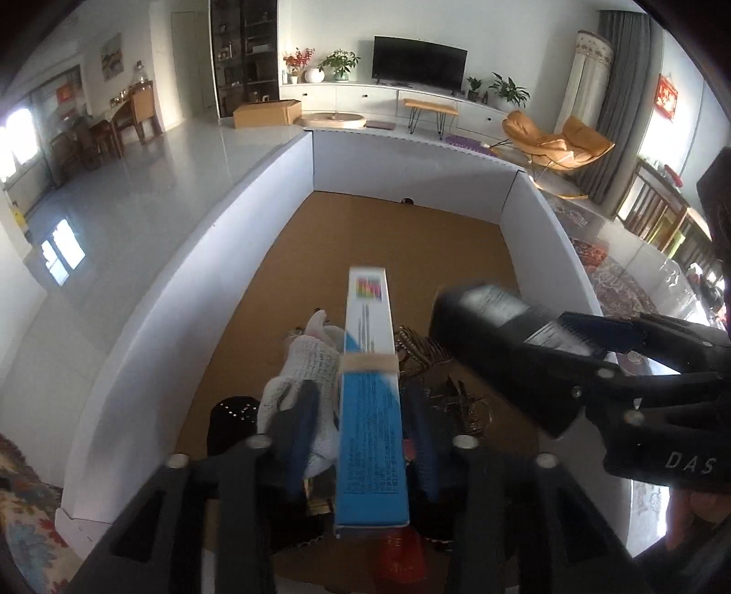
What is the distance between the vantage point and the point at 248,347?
0.756ft

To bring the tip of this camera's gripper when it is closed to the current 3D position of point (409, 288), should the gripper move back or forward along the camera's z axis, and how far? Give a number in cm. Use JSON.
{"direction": "forward", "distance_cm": 15.1}

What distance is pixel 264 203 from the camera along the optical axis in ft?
0.911

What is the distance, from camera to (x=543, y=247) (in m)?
0.245

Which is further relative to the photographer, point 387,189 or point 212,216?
point 387,189

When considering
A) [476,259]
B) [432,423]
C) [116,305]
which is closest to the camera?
[432,423]

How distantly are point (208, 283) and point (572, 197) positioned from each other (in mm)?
2588

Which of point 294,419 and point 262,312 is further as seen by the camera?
point 262,312

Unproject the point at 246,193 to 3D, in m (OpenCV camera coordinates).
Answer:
(-0.107, -0.121, 0.240)

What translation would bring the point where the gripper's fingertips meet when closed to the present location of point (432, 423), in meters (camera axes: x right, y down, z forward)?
(0.024, -0.002, -0.047)

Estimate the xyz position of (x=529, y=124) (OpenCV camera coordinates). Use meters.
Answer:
(1.364, -1.549, 1.543)

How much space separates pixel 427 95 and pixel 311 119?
112.8 centimetres

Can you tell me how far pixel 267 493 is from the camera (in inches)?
2.39

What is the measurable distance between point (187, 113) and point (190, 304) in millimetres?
4235

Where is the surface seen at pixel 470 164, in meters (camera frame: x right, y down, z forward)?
(0.153, -0.211, 0.321)

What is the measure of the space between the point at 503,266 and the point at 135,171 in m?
3.294

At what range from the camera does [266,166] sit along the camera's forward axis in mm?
260

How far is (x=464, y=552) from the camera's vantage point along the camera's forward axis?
0.134 ft

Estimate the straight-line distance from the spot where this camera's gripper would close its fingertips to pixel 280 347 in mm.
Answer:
121

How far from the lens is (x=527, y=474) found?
0.061 metres

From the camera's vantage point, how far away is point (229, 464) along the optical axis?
0.066 meters

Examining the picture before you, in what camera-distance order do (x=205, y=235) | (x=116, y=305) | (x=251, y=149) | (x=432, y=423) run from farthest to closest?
(x=251, y=149)
(x=116, y=305)
(x=205, y=235)
(x=432, y=423)

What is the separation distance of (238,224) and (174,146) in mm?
3178

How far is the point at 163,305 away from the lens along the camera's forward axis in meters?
0.160

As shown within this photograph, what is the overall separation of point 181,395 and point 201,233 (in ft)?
0.419

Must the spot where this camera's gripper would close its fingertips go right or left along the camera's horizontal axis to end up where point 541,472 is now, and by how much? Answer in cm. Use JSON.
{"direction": "right", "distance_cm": 5.3}

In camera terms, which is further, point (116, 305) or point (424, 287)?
point (116, 305)
